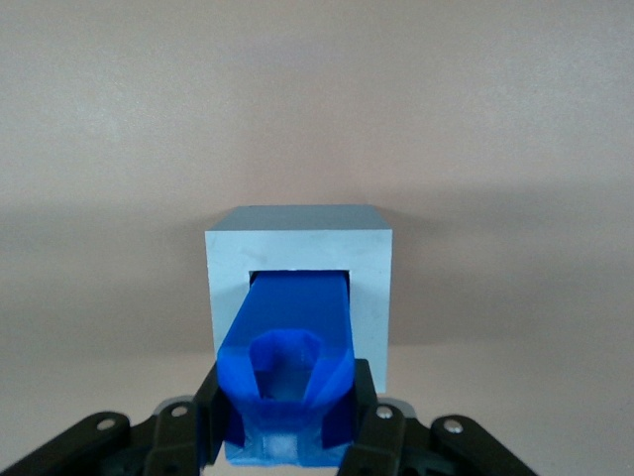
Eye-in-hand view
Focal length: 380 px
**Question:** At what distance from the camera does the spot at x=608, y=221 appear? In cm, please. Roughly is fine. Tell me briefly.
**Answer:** The camera is 26 cm from the spot at x=608, y=221.

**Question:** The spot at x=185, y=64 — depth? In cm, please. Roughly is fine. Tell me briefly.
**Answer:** About 24 cm from the camera.

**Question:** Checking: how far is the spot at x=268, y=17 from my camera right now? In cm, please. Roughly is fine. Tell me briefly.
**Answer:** 23 cm or so.

